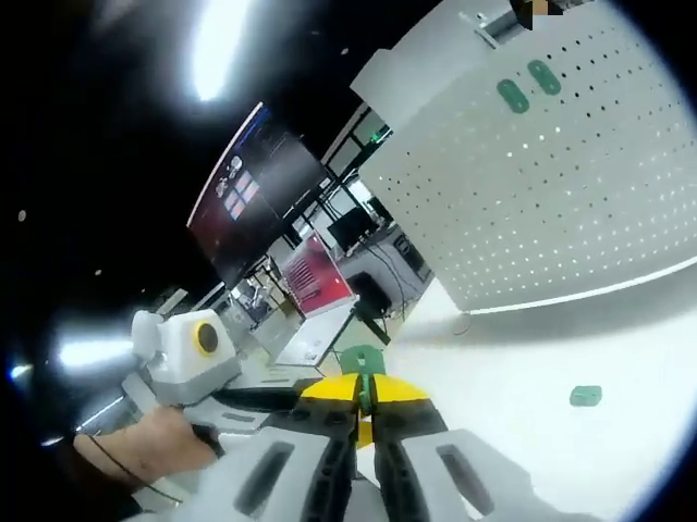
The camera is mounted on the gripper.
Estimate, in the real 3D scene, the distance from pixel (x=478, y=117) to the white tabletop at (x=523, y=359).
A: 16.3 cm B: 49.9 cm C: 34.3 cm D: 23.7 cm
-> C
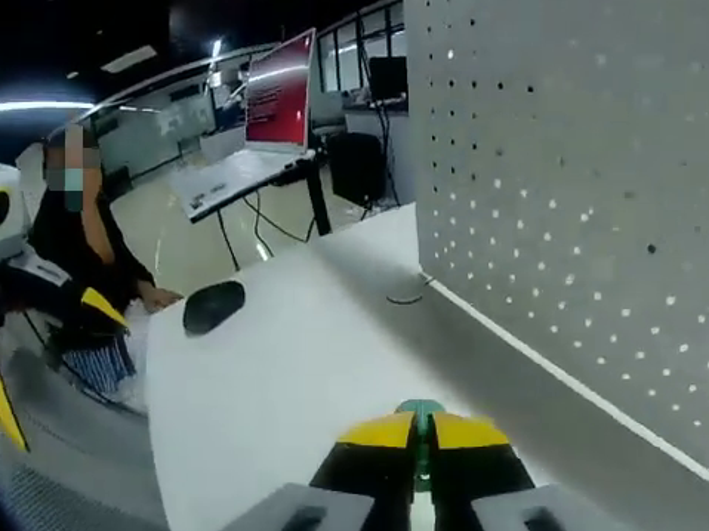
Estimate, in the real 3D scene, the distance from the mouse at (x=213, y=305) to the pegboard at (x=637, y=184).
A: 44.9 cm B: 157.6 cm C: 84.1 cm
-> A
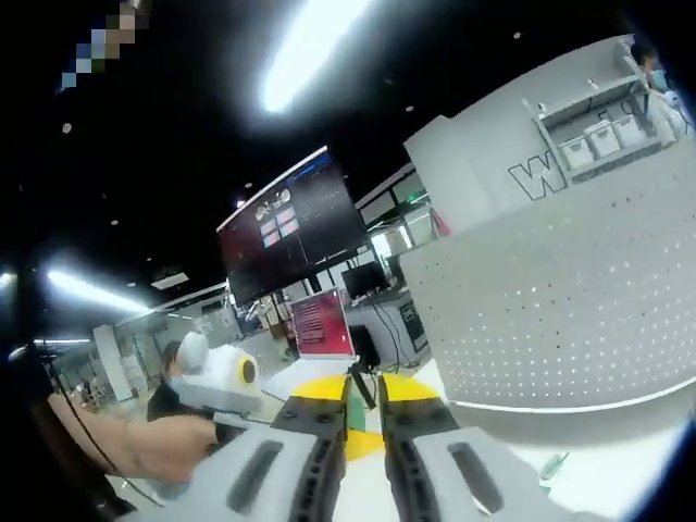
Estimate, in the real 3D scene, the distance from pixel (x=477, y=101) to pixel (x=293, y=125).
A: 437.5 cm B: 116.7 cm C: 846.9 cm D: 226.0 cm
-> D
